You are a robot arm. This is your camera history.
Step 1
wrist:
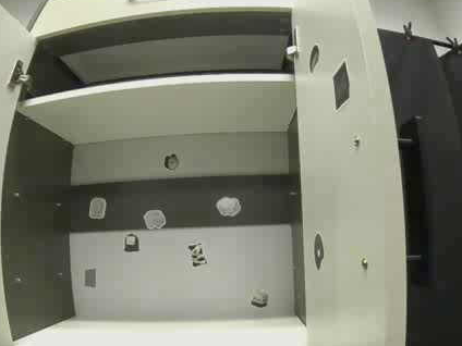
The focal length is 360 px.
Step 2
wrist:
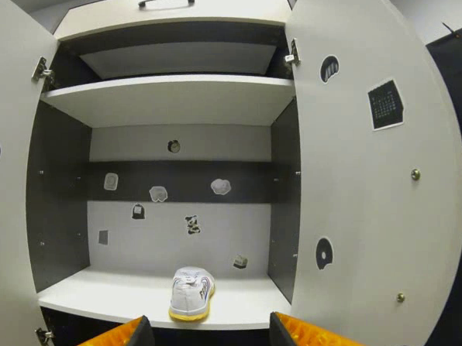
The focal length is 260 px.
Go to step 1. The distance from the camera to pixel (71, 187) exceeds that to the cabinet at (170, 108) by 11.8 cm.
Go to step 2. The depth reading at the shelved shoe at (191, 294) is 34.6 cm.
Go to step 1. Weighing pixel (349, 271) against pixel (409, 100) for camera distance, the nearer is pixel (349, 271).
